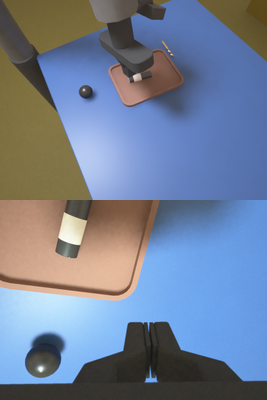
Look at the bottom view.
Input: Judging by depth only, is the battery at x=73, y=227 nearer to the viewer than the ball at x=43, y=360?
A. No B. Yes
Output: B.
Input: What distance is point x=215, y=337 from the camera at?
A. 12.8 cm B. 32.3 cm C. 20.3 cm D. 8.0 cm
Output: B.
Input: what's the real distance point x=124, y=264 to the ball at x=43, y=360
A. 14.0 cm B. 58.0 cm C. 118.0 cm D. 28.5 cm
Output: A.
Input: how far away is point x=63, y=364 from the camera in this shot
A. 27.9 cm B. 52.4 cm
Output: A.
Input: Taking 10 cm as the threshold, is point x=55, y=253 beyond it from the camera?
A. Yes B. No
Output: A.
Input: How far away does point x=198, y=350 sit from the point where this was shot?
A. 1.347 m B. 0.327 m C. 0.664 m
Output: B.
